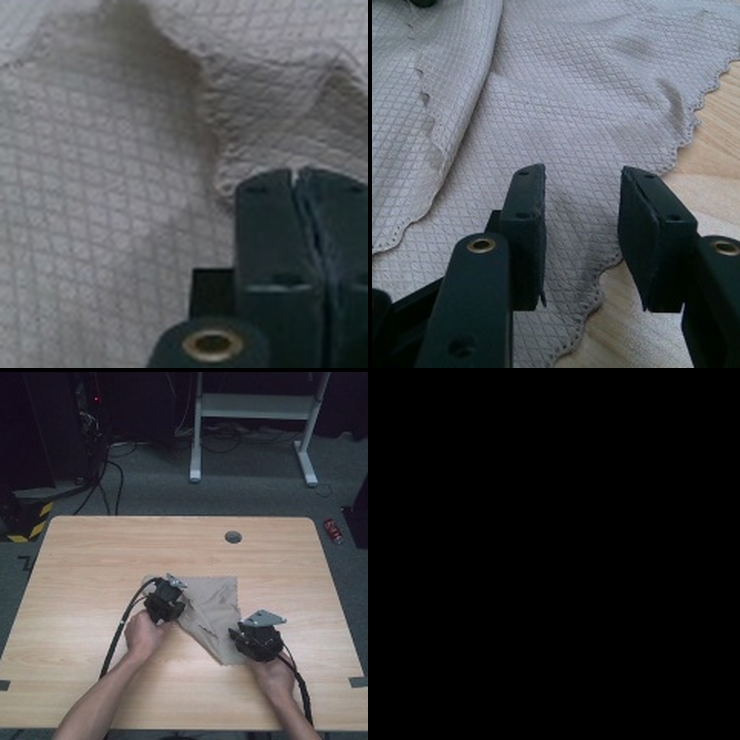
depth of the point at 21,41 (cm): 12.9
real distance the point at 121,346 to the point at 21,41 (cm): 6.0
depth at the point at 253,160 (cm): 10.4
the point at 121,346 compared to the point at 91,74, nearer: point at 121,346
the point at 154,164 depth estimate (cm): 10.3
